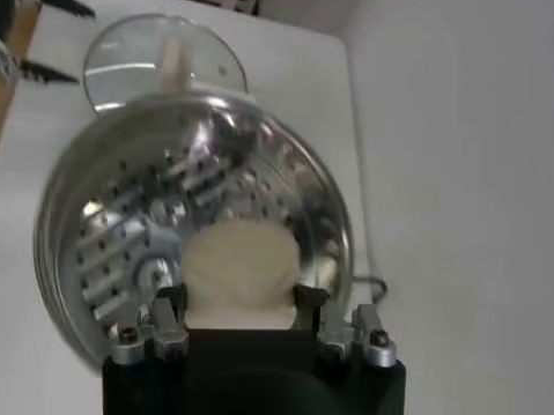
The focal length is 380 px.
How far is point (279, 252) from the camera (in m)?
0.236
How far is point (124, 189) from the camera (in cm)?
38.3
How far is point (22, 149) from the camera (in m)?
0.573
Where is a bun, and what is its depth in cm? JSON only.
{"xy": [236, 271], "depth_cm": 23.0}
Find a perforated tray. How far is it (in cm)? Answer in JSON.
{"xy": [120, 239], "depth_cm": 37.1}
